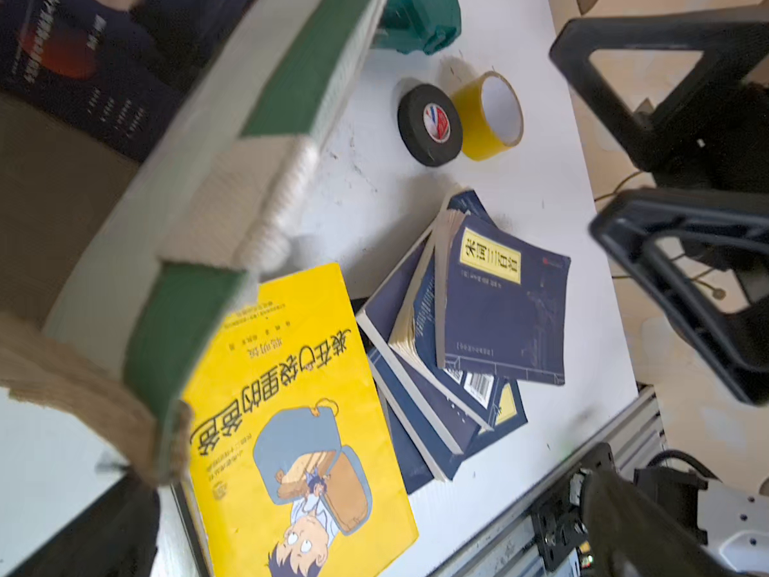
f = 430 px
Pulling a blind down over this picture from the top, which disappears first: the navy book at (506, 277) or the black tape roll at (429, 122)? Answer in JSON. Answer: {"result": "the black tape roll"}
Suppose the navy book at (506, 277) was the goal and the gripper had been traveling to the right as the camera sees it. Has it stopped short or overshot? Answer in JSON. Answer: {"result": "stopped short"}
